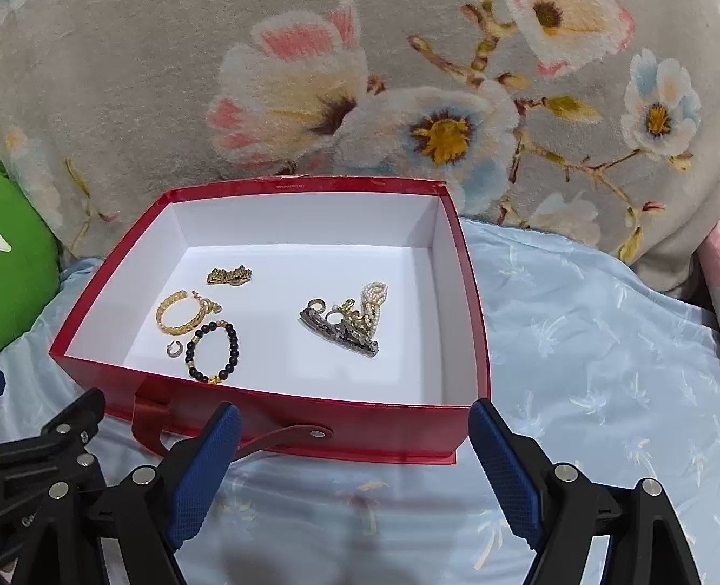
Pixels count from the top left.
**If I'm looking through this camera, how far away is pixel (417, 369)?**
about 28.0 centimetres

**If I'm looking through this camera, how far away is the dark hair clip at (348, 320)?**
about 31.3 centimetres

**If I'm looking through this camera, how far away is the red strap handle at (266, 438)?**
about 18.6 centimetres

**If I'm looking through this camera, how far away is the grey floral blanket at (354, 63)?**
about 27.7 centimetres

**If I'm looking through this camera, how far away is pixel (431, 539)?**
about 17.4 centimetres

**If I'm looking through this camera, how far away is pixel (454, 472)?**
about 21.6 centimetres

